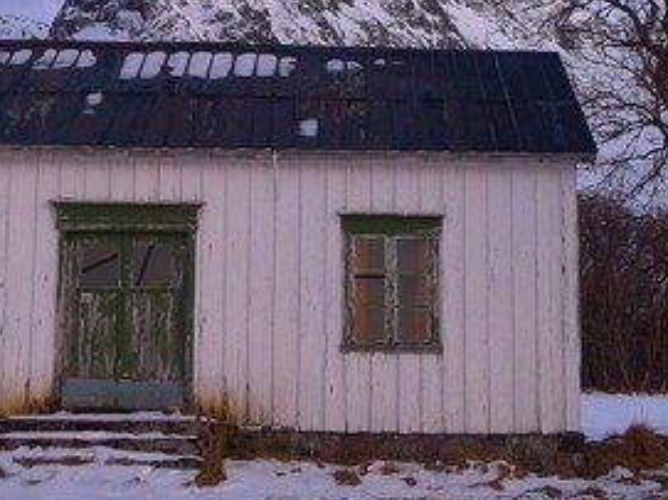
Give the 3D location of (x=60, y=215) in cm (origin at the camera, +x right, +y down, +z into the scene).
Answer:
(-290, -38, 1585)

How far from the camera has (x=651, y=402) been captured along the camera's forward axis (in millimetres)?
29422

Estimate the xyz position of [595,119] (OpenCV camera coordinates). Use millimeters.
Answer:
(3224, -1608, 17703)

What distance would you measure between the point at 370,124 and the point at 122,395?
3945 millimetres

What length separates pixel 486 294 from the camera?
15.5 m

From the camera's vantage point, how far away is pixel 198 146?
15.7 m

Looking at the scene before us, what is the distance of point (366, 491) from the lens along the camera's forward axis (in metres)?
13.8

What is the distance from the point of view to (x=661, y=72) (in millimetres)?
16661

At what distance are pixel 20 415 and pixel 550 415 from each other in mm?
5485

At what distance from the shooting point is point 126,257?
15.9 metres

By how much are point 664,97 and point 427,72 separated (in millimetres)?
2867

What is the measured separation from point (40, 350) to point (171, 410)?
1.51 metres

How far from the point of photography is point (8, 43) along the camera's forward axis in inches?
726

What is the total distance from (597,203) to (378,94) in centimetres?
2179

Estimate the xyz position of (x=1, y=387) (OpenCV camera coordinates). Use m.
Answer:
(-3.44, 1.42, 15.63)

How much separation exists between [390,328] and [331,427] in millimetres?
1200

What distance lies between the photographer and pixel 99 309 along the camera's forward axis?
51.8 feet

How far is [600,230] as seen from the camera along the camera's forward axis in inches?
1646
